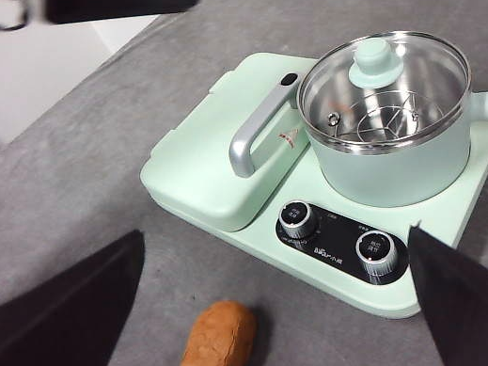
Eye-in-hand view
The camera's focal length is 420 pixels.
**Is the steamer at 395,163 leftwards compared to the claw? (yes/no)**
No.

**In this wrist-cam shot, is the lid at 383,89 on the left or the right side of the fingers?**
right

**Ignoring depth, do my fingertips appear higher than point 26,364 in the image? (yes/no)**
Yes.

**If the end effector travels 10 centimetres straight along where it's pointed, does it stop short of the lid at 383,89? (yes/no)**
Yes.

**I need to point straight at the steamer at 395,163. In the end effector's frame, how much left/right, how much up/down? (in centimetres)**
10.0 to the right / 7.4 down

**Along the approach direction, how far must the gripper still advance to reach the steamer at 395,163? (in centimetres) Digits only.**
22.0

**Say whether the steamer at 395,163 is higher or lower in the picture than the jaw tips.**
Higher.

